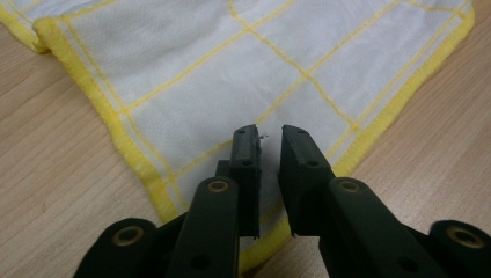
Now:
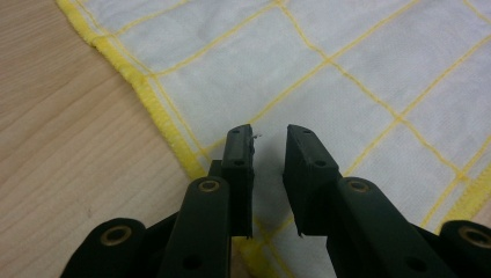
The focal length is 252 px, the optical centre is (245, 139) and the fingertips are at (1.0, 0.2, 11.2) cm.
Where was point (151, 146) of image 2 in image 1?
[107, 139]
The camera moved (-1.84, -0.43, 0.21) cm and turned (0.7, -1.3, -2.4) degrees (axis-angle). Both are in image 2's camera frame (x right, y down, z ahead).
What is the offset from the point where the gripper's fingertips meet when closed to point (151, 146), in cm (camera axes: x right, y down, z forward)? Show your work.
Same point in image 1: (107, 139)
Lens distortion: small
Without the rotation = (107, 139) rotated by (-0.7, 1.3, 2.4) degrees = (114, 136)
Disparity in x = 114 - 151 = -37 px
Pixels from centre = 114 - 245 = -131 px
Depth = (focal length · move right - pixels from centre · move ahead) / disparity = (252 · (-1.84) - (-131) · 0.21) / (-37) = (-463.68 - (-27.51)) / (-37) = -436.17 / (-37) = 11.8 cm
Right of the camera = (x - centre x) · depth / focal length = (151 - 245) · 11.8 / 252 = -4.4 cm
Down from the camera = (y - centre y) · depth / focal length = (146 - 139) · 11.8 / 252 = 0.3 cm
From the fingertips = (right, down, depth) - fingertips = (-4.4, 0.3, 11.8) - (1.0, 0.2, 11.2) = (-5.4, 0.1, 0.6) cm
Would closing now pinch that exact spot? no
